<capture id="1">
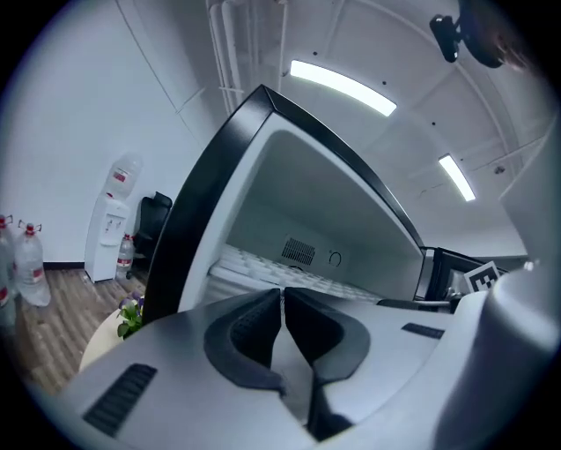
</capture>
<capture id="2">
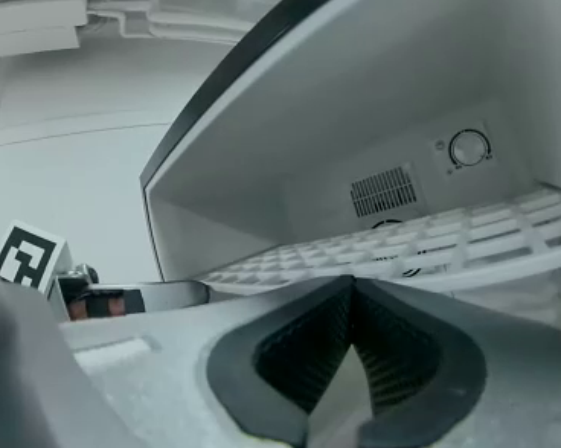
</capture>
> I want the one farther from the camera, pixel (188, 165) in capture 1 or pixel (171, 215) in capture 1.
pixel (188, 165) in capture 1
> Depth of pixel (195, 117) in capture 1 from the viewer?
4.9 ft
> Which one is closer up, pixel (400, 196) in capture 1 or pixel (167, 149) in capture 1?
pixel (167, 149) in capture 1
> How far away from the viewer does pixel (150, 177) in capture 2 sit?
0.8 ft
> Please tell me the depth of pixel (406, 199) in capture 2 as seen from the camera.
0.8 ft
